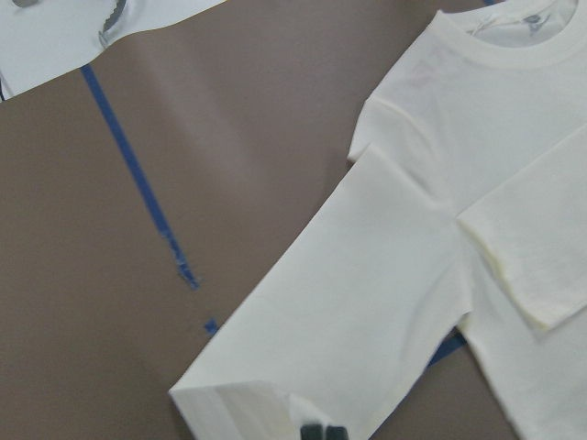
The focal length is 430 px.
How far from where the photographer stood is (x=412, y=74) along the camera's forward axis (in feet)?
1.37

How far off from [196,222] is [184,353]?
0.11 meters

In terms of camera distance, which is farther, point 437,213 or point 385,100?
point 385,100

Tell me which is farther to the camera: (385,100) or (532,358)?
(385,100)

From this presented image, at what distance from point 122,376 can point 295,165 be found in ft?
0.74

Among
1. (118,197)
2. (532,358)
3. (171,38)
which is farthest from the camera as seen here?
(171,38)

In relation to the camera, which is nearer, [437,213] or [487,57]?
[437,213]

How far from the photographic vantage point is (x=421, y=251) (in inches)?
14.28

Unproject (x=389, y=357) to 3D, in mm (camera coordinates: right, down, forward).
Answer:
(75, 106, 336)

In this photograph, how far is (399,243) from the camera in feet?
1.20

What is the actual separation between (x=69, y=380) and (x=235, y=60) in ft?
1.06

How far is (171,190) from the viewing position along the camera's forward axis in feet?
1.25

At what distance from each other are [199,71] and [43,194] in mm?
184

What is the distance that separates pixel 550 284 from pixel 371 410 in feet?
0.59

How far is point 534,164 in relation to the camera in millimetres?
387

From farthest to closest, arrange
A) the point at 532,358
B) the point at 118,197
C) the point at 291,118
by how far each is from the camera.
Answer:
the point at 291,118 > the point at 118,197 > the point at 532,358

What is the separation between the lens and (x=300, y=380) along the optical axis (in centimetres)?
32.8

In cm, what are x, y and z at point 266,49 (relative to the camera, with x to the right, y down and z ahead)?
(-2.8, -17.5, 43.0)

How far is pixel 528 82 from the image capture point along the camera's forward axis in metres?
0.42

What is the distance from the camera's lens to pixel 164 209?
37.6 centimetres

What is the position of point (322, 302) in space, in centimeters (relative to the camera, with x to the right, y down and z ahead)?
(2.3, 6.6, 34.9)

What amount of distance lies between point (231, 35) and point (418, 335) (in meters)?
0.34

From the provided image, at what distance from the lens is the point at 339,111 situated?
0.41 m
